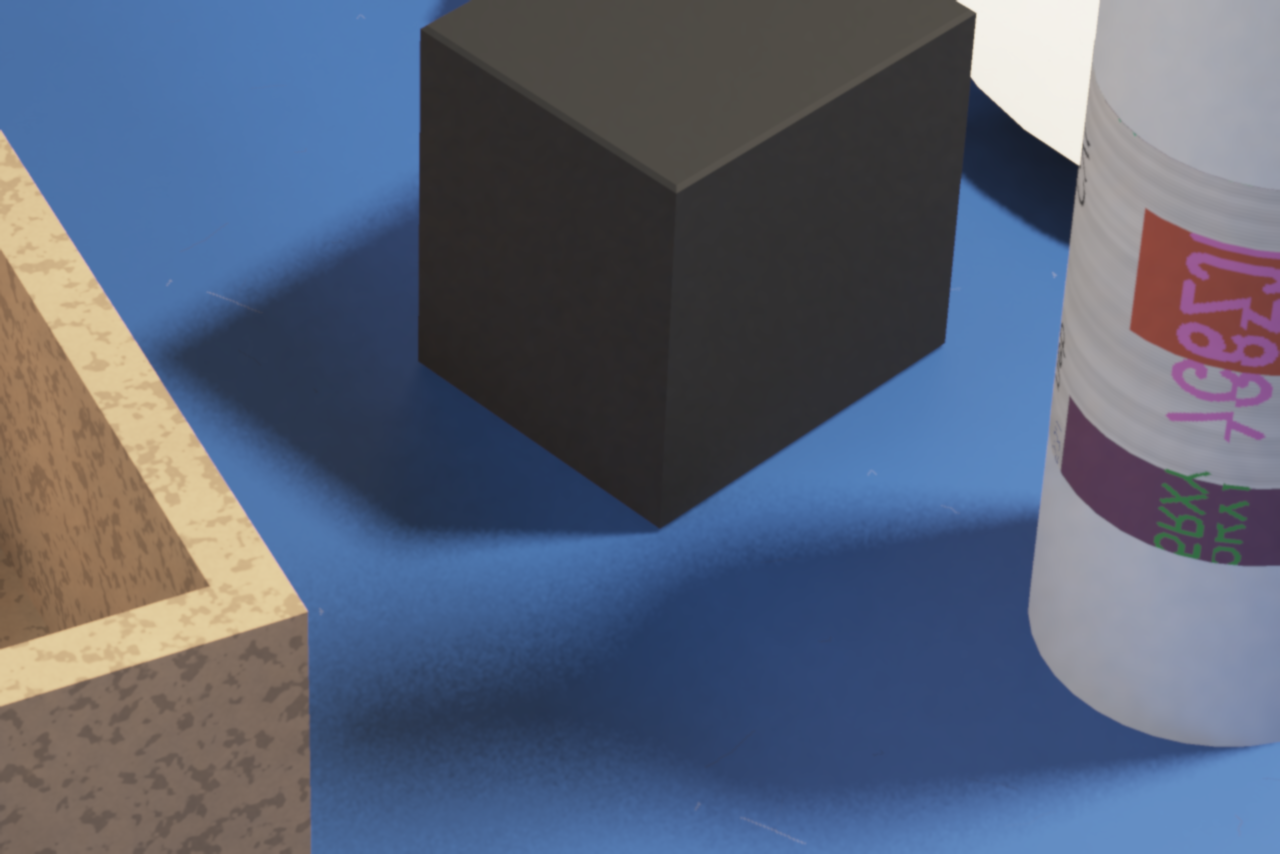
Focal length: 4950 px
**Question:** How far are pixel (x=454, y=237) and the box located at (x=686, y=221) from each other? Roughly is fine.
**Answer:** Around 60 mm

**Question:** What is the Euclidean distance between pixel (x=499, y=43) and pixel (x=84, y=241)? Roughly is fine.
**Answer:** Around 112 mm

**Question:** depth check: pixel (x=454, y=237) beyond pixel (x=85, y=792)? Write 1 for yes and 0 for no.
**Answer:** 1

**Question:** Compute the depth of pixel (x=362, y=808) in camera coordinates. Roughly is fine.
**Answer:** Around 790 mm

**Question:** Looking at this photo, what's the depth of the box located at (x=686, y=221)? Roughly is fine.
**Answer:** Around 800 mm

**Question:** What distance separates pixel (x=1045, y=5) from pixel (x=17, y=337)? Roughly is fine.
**Answer:** Around 248 mm

**Question:** What's the z-distance of pixel (x=1045, y=5) from the camera? Roughly is fine.
**Answer:** Around 943 mm

**Question:** How far away does pixel (x=17, y=337) sit from the point where this was shot? Roughly is fine.
**Answer:** Around 780 mm

